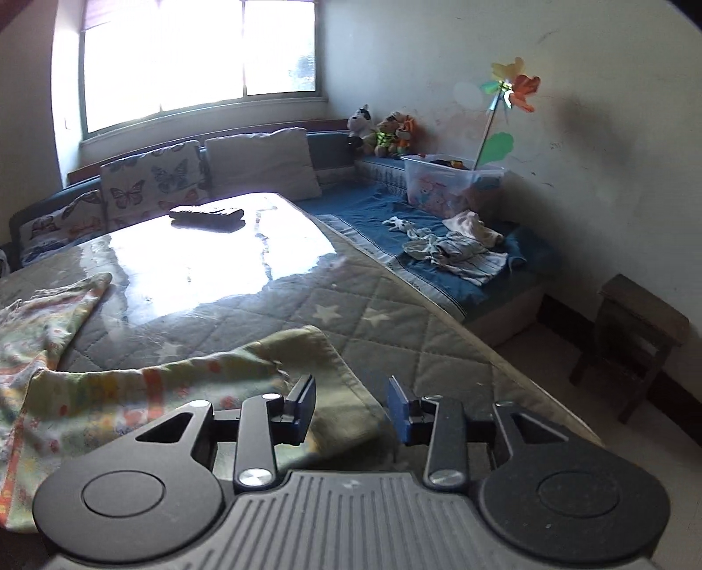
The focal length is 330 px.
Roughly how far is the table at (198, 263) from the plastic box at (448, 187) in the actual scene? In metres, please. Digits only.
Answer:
1.18
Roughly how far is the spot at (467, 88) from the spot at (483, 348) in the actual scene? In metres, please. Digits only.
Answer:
1.58
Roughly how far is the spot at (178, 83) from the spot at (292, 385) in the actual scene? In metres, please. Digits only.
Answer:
2.87
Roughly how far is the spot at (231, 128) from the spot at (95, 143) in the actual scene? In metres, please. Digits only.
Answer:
1.15
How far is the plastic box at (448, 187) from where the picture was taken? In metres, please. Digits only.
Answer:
1.27
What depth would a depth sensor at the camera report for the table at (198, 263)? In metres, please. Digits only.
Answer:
0.35
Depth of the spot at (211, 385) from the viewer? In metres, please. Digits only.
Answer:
0.19
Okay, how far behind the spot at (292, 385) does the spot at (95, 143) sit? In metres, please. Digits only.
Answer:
1.50
